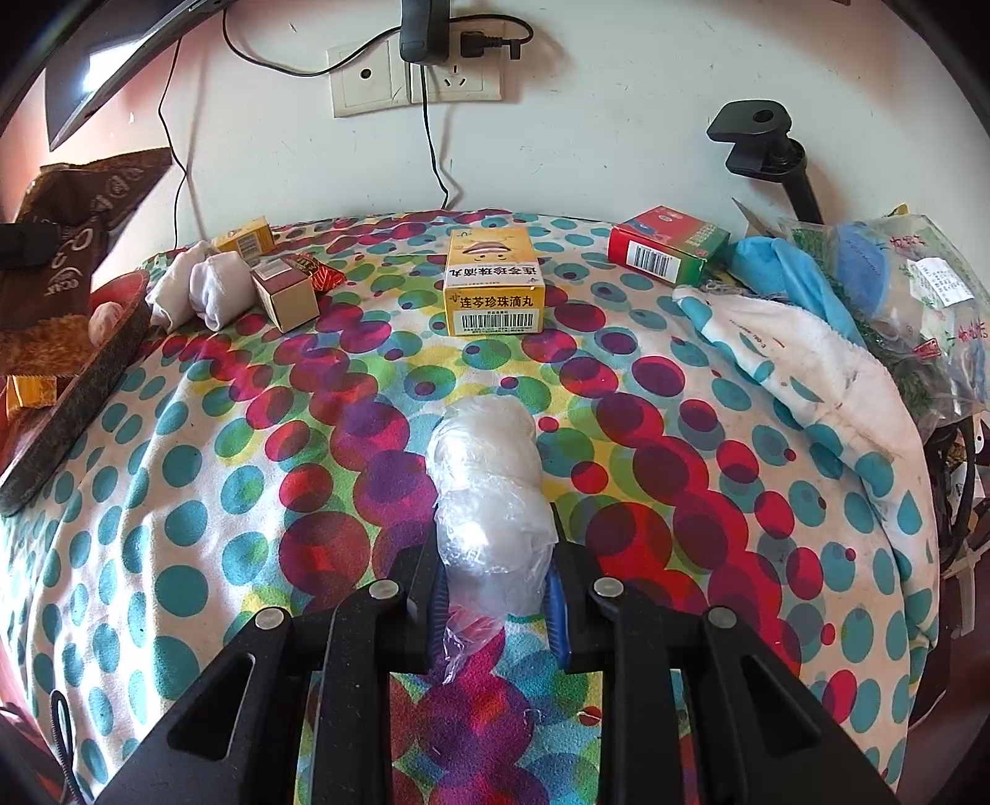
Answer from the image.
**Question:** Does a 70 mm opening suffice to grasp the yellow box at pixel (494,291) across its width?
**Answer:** Yes

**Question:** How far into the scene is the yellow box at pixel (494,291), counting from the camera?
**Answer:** 180 mm

